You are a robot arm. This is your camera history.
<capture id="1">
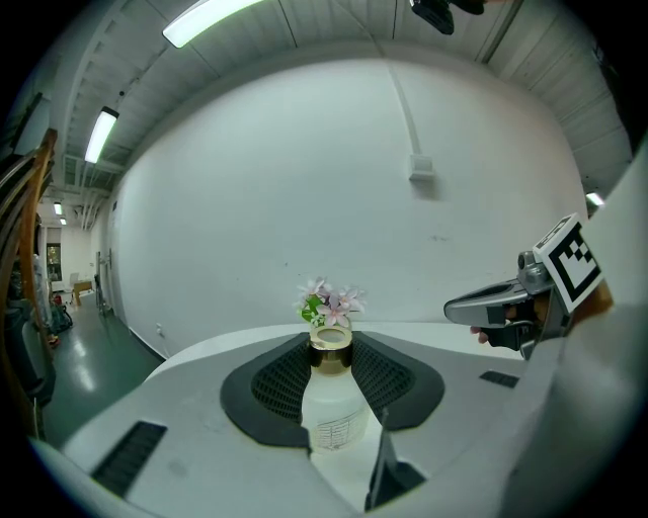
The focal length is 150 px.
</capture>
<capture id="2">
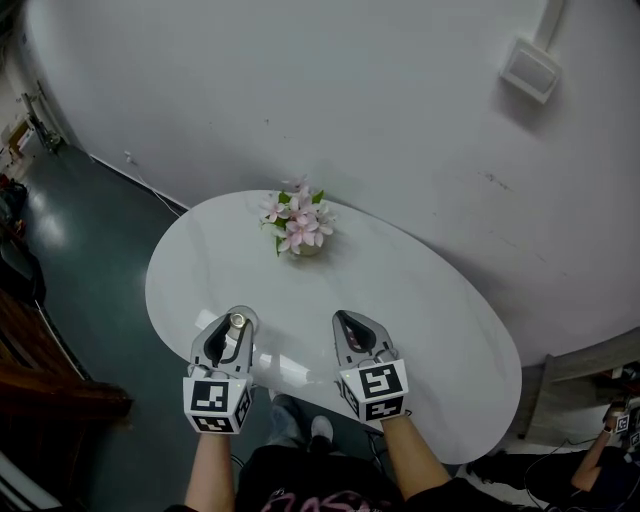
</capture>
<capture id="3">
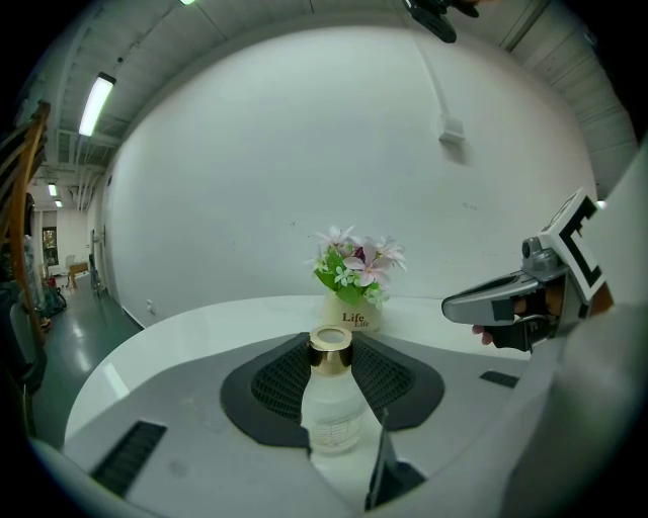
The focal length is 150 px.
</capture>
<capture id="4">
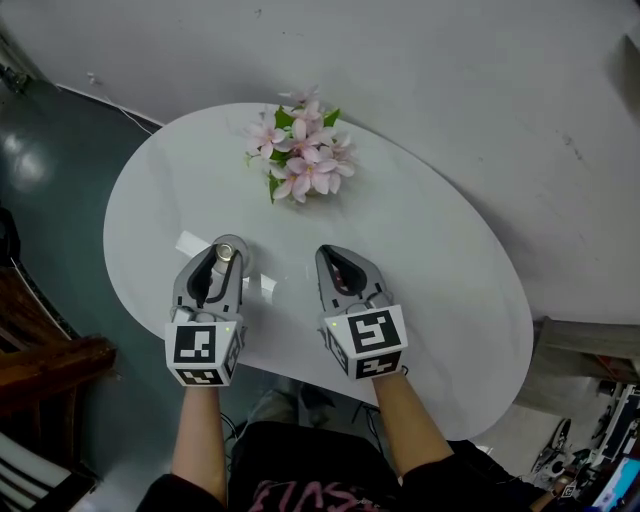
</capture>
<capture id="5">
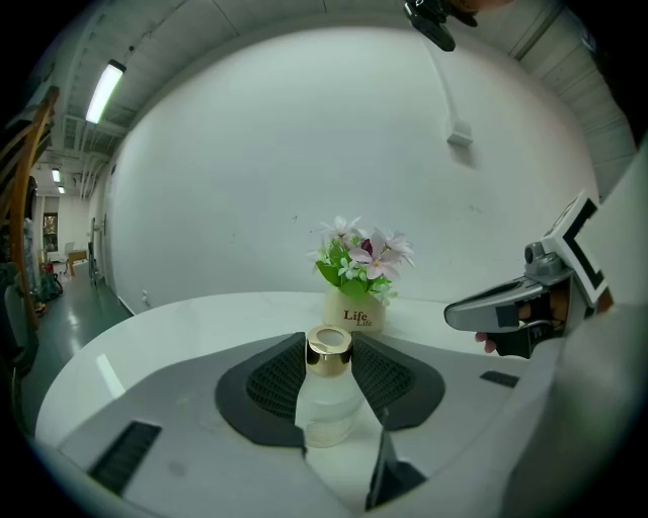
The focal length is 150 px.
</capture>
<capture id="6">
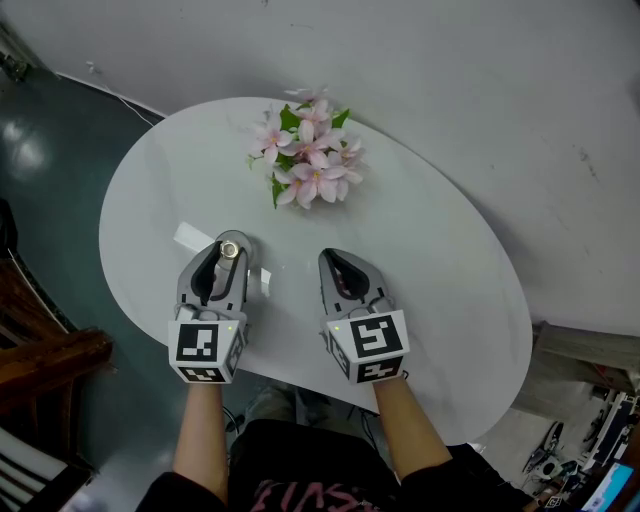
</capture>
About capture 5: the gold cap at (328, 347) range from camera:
3.4 inches
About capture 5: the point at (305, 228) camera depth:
17.8 inches
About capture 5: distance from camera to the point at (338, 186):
16.6 inches
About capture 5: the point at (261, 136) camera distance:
17.3 inches
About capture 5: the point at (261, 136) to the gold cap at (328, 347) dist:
25.8 inches
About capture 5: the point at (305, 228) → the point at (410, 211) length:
12.3 inches
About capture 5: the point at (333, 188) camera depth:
16.7 inches
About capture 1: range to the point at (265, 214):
22.8 inches
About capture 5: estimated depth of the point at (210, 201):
19.7 inches
